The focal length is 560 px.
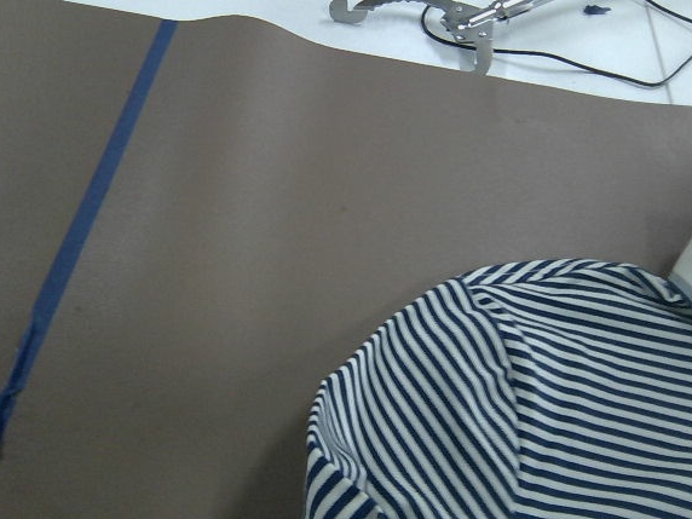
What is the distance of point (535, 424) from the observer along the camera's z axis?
0.256 meters

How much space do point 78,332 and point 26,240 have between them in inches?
2.35

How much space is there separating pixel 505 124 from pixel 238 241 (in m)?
0.185

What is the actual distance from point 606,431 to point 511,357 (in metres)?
0.057

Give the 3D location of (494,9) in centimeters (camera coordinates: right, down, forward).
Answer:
(15.5, -26.2, 59.0)

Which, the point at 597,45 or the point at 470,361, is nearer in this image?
the point at 470,361

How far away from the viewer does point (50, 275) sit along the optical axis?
0.906 ft

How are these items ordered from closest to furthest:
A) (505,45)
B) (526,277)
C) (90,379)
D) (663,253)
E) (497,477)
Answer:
1. (497,477)
2. (90,379)
3. (526,277)
4. (663,253)
5. (505,45)

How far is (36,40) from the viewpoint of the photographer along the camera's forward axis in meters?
0.340

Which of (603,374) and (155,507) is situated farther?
(603,374)

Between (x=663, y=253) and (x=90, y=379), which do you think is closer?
(x=90, y=379)

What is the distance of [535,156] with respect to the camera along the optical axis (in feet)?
1.147

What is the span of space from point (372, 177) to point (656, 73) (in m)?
0.472

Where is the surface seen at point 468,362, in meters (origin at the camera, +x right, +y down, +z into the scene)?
(0.056, 0.047, 0.261)

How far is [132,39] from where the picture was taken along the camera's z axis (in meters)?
0.351

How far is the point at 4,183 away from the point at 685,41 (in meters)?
0.713

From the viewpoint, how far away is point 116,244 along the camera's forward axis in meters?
0.288

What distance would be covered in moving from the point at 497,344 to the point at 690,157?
21.5cm

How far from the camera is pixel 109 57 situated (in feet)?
1.124

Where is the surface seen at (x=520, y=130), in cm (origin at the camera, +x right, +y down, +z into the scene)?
(11.0, -8.2, 35.8)

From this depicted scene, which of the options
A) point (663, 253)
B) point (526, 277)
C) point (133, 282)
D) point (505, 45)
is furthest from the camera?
point (505, 45)

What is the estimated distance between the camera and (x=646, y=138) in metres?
0.375

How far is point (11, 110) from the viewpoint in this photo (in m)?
0.316
